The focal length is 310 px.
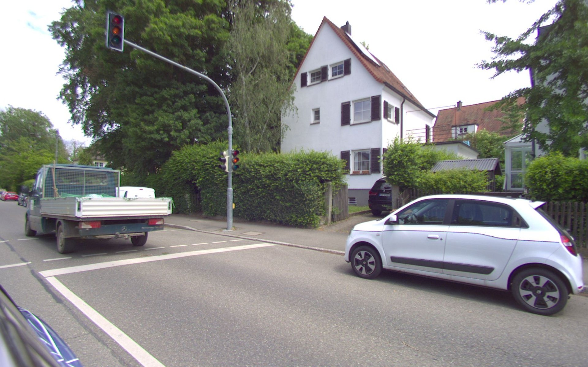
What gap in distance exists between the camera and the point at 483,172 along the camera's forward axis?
974 cm

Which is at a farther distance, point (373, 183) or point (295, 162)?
point (373, 183)

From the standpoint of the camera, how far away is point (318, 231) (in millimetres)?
11162

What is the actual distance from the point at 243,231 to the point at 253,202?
1.95 metres

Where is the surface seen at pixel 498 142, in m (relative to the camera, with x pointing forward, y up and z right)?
(28.56, 3.59, 19.50)

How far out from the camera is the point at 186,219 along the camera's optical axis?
6970mm

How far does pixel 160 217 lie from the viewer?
21.1ft

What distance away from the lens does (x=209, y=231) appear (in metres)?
12.3

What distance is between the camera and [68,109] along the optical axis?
2625 centimetres

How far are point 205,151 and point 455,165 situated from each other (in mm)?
11581

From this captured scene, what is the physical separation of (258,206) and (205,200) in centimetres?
430

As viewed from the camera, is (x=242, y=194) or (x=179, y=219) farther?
(x=242, y=194)

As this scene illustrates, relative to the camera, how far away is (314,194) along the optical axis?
11.6m

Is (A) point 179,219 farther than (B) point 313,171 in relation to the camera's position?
No

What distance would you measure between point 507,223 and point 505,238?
217 millimetres

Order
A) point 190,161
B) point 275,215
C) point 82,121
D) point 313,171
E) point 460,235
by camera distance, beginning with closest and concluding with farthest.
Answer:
point 460,235 < point 313,171 < point 275,215 < point 190,161 < point 82,121

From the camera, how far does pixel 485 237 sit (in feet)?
14.4

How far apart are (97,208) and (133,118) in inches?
573

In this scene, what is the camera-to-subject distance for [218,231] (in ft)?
39.9

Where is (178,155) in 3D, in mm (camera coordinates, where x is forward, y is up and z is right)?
(17323, 1465, -6280)

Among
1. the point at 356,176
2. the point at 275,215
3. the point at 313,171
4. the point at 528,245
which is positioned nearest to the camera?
the point at 528,245

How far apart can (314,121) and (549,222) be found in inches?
644

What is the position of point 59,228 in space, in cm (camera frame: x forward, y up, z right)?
(803, -118, -604)
